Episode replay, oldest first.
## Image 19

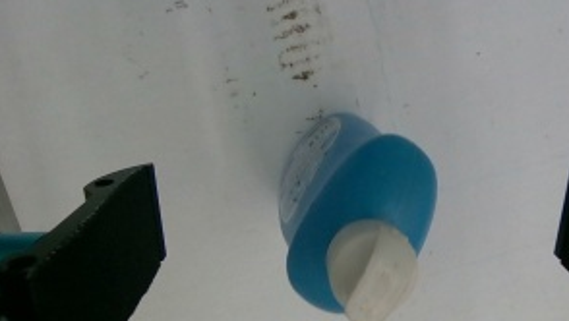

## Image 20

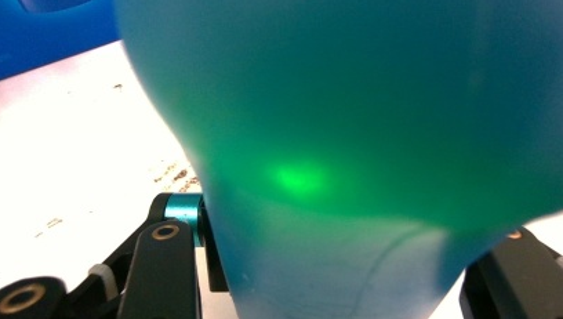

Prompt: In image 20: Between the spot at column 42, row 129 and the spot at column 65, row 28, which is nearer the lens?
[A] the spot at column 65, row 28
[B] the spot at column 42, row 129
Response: B

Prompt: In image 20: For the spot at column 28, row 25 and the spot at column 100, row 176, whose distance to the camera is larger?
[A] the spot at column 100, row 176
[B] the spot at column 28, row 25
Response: B

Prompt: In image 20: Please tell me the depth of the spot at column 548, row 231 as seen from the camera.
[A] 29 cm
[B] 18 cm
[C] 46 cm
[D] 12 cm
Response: B

